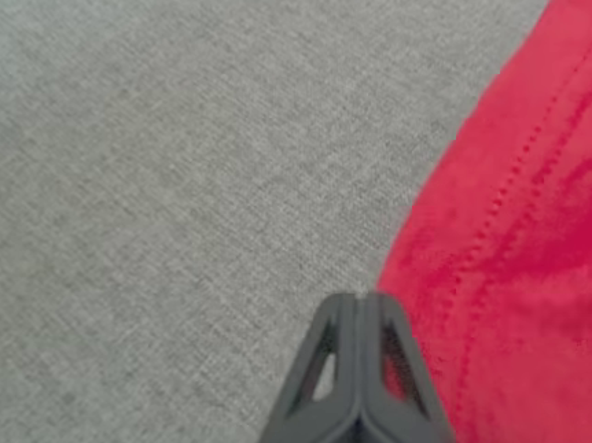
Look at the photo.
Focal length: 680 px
I want to know how far pixel (186, 269) is from the camera. I need it in millimeters. No need to be exact. Reply in plain English. The z-distance from the camera to pixel (186, 269) is 152 mm.
I want to know how far pixel (162, 198) is from the camera. I need it in millimeters. No need to be exact. Reply in plain English. The z-distance from the camera to pixel (162, 198) is 163 mm.
I want to know how far pixel (339, 270) is from the camera. I need it in millimeters. No need to be exact. Reply in plain English. The z-distance from the camera to pixel (339, 270) is 145 mm.
